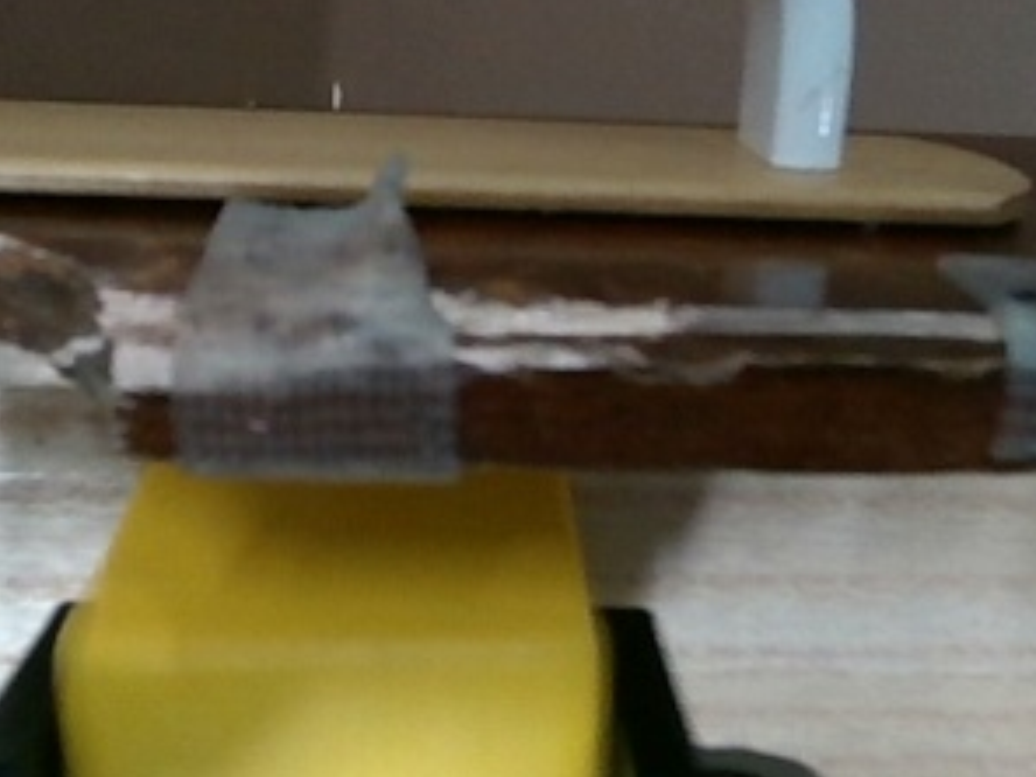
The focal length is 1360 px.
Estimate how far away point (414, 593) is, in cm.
13.1
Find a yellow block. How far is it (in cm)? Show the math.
Pixel: (334, 740)
Endpoints: (64, 747), (607, 747)
Size in the image = 607 − 64 = 543 px
True size ≈ 4.9 cm
Distance from the camera = focal length × true size / size in the image = 1360 × 4.9 / 543 = 12.3 cm
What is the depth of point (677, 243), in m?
0.12
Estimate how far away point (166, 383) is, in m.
0.10
